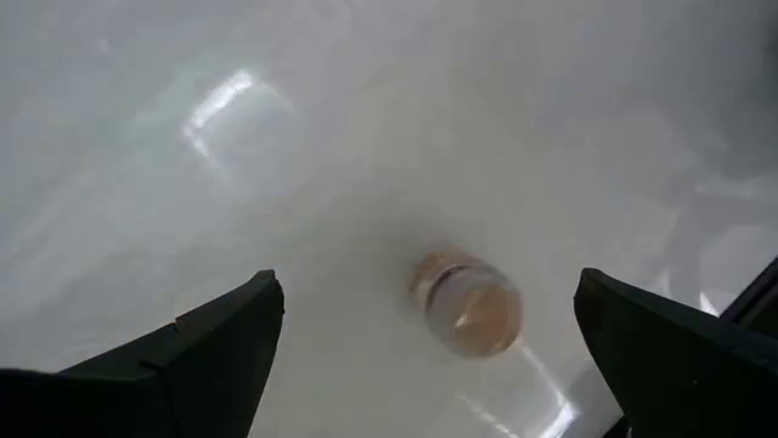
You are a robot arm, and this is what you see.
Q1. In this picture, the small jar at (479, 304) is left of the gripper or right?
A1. right

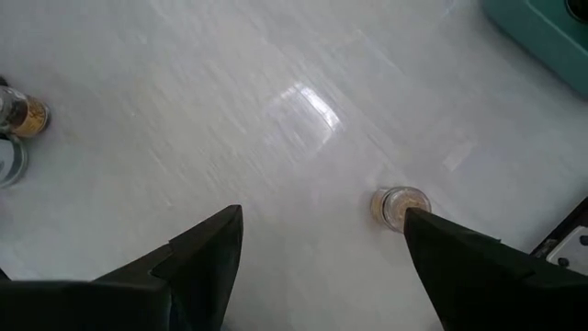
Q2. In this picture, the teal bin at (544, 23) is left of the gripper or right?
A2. right

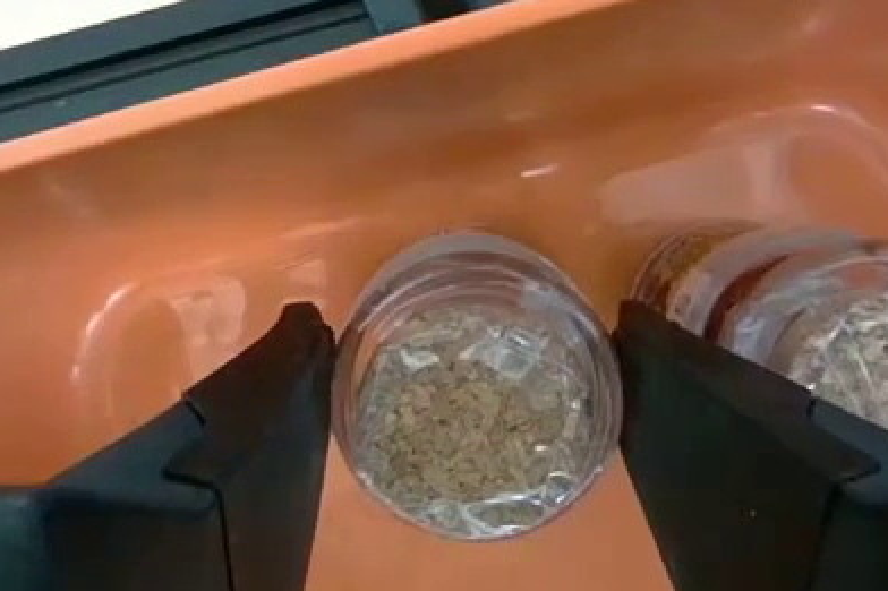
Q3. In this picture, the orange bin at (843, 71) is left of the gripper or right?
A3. right

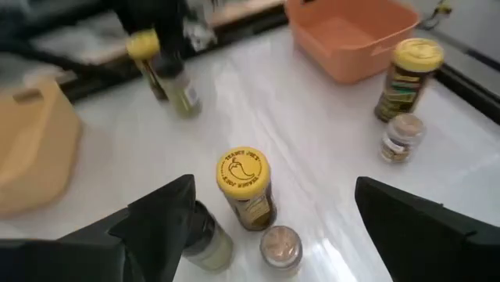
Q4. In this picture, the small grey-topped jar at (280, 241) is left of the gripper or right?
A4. right

